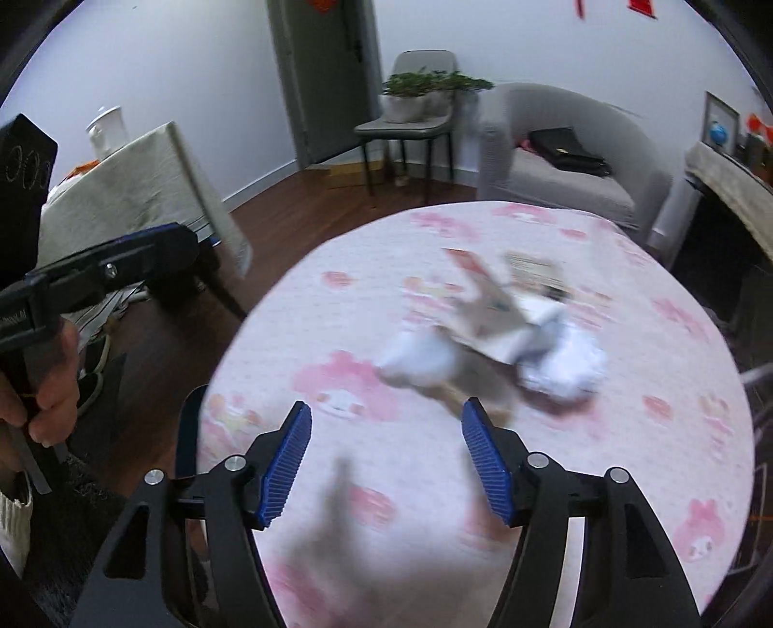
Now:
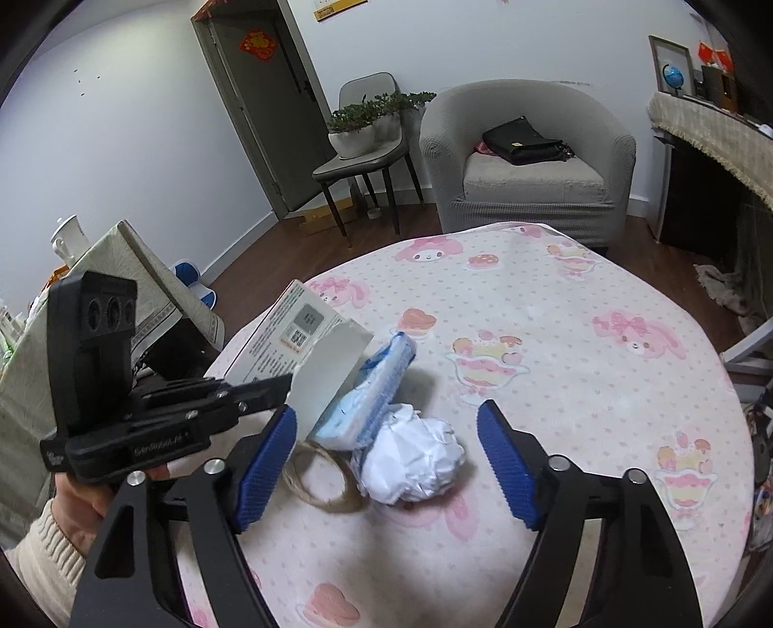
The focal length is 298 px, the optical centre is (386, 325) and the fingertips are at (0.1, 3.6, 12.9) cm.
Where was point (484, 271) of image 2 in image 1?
[574, 242]
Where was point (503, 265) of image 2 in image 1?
[588, 241]
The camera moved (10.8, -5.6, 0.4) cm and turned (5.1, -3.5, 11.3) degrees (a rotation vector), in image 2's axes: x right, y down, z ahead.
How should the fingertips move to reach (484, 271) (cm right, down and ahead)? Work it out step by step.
Same point in image 1: (574, 242)
Lens distortion: too large to triangulate
Depth by eye: about 24.9 cm
Right of the camera: about 8.7 cm
Down from the camera: about -4.8 cm
Offset = (right, down, depth) - fingertips = (8.7, -4.8, 24.9) - (0.1, 3.6, 12.9) = (8.6, -8.4, 12.0) cm
Between the fingers? no
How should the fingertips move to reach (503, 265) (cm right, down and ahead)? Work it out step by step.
Same point in image 1: (588, 241)
Lens distortion: too large to triangulate
Depth by eye: about 24.6 cm
Right of the camera: about 10.4 cm
Down from the camera: about -5.4 cm
Offset = (right, down, depth) - fingertips = (10.4, -5.4, 24.6) - (0.1, 3.6, 12.9) = (10.3, -9.0, 11.7) cm
Between the fingers? no
